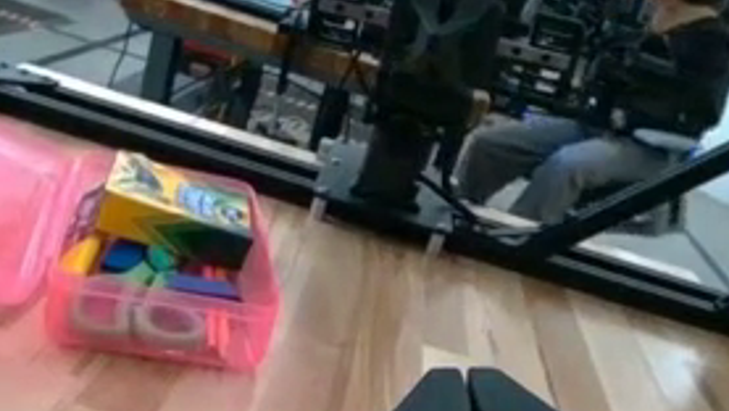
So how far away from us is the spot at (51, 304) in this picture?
0.439m
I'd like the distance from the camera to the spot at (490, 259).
0.758m
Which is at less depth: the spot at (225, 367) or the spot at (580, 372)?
the spot at (225, 367)
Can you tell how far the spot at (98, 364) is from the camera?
0.435m
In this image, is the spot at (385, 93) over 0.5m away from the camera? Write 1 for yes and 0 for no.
1
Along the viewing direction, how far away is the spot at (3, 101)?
0.764m
